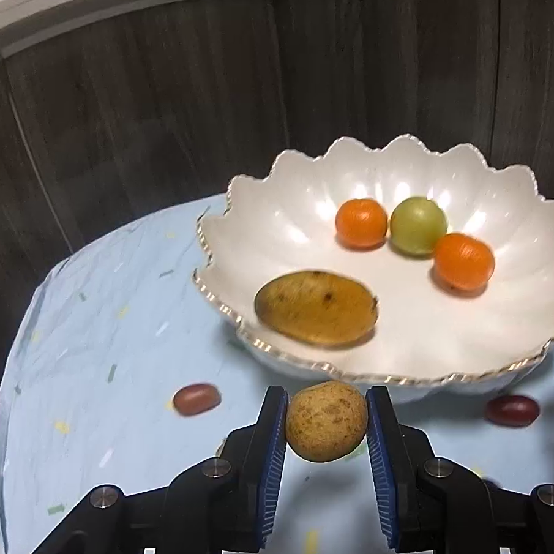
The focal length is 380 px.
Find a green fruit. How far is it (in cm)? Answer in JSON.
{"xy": [417, 223], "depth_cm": 28.3}
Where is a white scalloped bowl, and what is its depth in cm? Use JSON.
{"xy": [434, 340], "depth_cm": 24.2}
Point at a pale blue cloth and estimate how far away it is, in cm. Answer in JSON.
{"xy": [117, 329], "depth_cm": 27.7}
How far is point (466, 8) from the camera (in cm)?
33.6
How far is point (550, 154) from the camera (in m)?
0.393
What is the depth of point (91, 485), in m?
0.180
